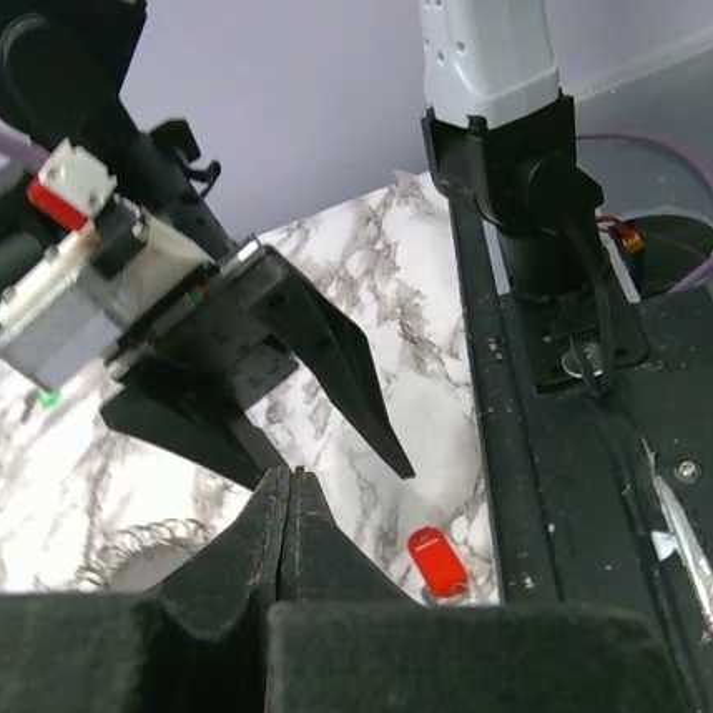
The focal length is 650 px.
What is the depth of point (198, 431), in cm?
27.3
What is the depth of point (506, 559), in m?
0.356
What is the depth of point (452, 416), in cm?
43.4
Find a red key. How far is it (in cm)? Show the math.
Pixel: (436, 557)
Opposite edges: (421, 572), (456, 553)
Size in pixels = sqrt((456 - 421)^2 + (572 - 553)^2) = 40 px
Physical size ≈ 2.2 cm
Distance from the camera = focal length * physical size / size in pixels = 650 * 2.2 / 40 = 35.8 cm
